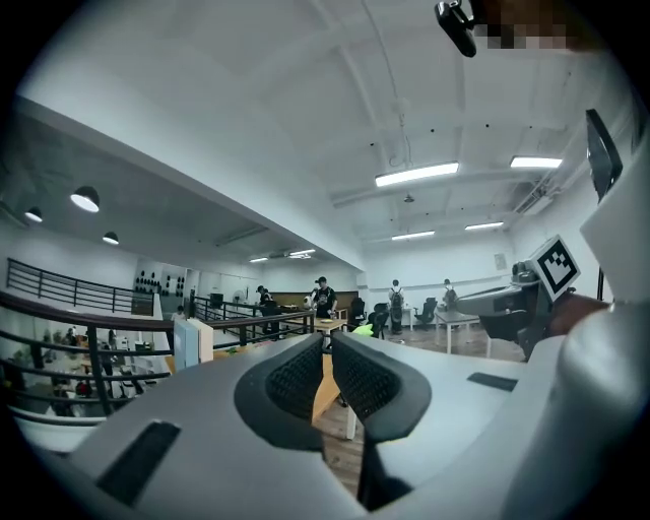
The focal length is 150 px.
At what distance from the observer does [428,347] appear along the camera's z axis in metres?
2.717

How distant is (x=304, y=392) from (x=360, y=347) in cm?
4.4

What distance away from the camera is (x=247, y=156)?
1.479 m

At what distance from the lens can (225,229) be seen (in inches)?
174.38

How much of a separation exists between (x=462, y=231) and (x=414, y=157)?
3591 millimetres

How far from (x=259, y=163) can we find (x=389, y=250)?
4.793 m

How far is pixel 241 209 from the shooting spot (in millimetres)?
1488

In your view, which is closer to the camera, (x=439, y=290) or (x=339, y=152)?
(x=339, y=152)

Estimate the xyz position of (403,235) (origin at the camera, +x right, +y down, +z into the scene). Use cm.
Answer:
(225.1, -66.9, 412.0)

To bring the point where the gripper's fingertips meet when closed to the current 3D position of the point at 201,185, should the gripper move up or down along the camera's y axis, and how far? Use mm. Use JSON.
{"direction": "up", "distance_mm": 688}

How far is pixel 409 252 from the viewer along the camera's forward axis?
192.18 inches

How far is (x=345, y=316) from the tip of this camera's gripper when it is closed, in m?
5.896

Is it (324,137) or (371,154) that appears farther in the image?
(371,154)

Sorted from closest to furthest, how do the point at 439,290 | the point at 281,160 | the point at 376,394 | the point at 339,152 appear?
1. the point at 376,394
2. the point at 281,160
3. the point at 339,152
4. the point at 439,290

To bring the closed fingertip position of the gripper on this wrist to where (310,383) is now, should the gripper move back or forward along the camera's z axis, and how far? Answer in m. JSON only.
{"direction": "back", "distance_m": 0.030}

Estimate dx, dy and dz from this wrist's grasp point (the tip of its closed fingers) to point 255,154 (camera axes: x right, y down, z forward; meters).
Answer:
(-0.875, -1.333, 1.478)

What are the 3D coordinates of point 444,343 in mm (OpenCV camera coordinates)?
(2702, 1955, 2708)

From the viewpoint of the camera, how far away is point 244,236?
4818 mm

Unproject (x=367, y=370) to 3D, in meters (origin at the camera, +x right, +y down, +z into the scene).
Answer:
(0.022, 0.060, 0.070)

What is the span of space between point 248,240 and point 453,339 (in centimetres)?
703.6

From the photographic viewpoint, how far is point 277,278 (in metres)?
6.234

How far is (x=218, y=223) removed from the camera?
160.63 inches

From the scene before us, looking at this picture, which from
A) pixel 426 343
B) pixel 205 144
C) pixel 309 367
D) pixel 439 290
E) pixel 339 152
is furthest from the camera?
pixel 439 290

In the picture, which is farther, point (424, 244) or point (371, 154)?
point (424, 244)

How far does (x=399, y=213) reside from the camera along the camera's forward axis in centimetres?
402.5

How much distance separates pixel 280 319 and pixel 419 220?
15.364 ft

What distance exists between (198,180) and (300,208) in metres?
1.551
